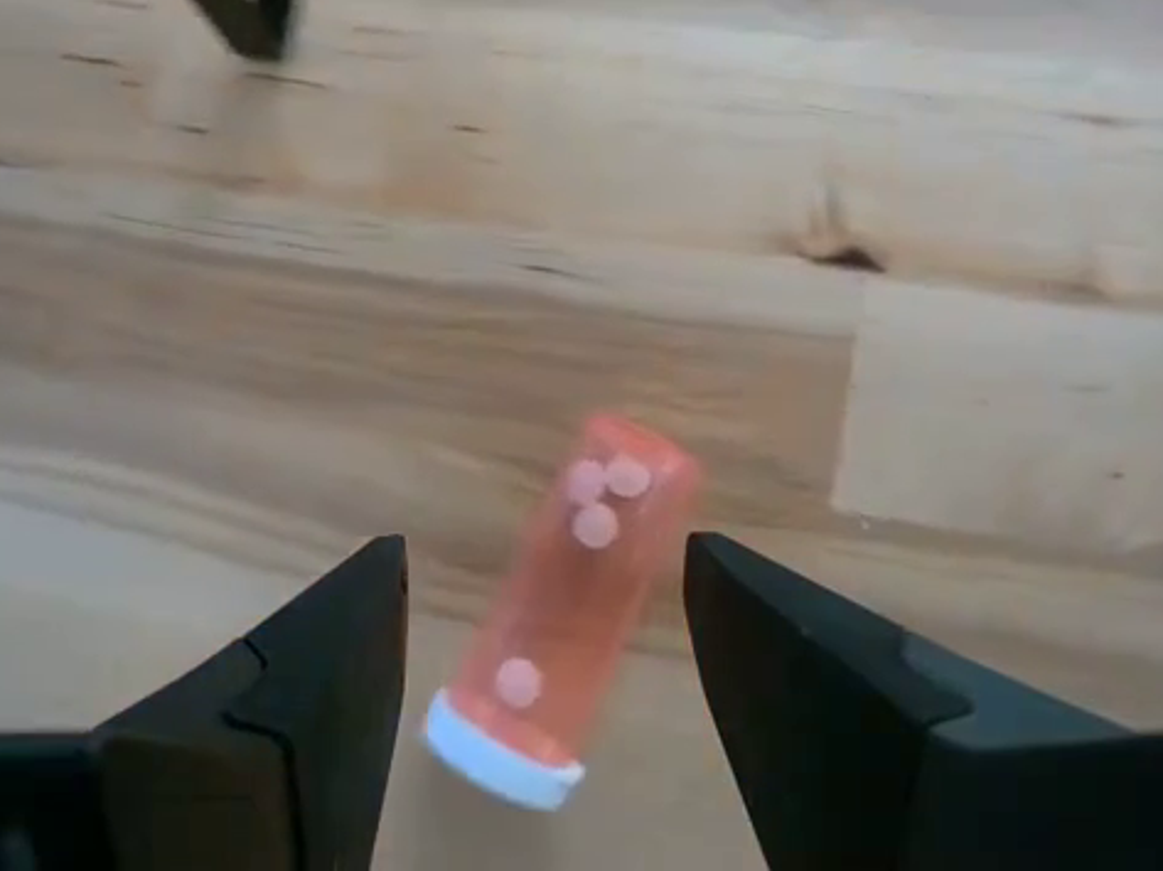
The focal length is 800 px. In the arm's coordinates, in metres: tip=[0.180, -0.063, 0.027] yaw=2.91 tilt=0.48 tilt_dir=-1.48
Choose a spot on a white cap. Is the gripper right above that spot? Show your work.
White cap: at (534, 783)
Going straight down, the gripper lands at: (575, 549)
Gap right in the picture ≈ -0.007 m
Gap up in the picture ≈ -0.041 m
Picture right, in the arm's axes = (cos(yaw), sin(yaw)) = (cos(2.91), sin(2.91)) = (-0.973, 0.230)
Picture up, in the arm's axes = (-sin(yaw), cos(yaw)) = (-0.230, -0.973)
Move = gap right · picture right + gap up · picture up = -0.007 · (-0.973, 0.230) + (-0.041) · (-0.230, -0.973) = (0.016, 0.038) m
Target = tip + move = (0.180, -0.063) + (0.016, 0.038) = (0.196, -0.025) m
Length of the move = √(0.016² + 0.038²) = 0.041 m
Lined up (within 0.02 m)? 0.041 ≥ 0.02, so no
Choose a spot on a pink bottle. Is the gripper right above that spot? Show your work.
Pink bottle: at (512, 714)
Going straight down, the gripper lands at: (575, 549)
Gap right in the picture ≈ -0.012 m
Gap up in the picture ≈ -0.031 m
Picture right, in the arm's axes = (cos(yaw), sin(yaw)) = (cos(2.91), sin(2.91)) = (-0.973, 0.230)
Picture up, in the arm's axes = (-sin(yaw), cos(yaw)) = (-0.230, -0.973)
Move = gap right · picture right + gap up · picture up = -0.012 · (-0.973, 0.230) + (-0.031) · (-0.230, -0.973) = (0.019, 0.027) m
Target = tip + move = (0.180, -0.063) + (0.019, 0.027) = (0.199, -0.036) m
Length of the move = √(0.019² + 0.027²) = 0.033 m
Lined up (within 0.02 m)? 0.033 ≥ 0.02, so no
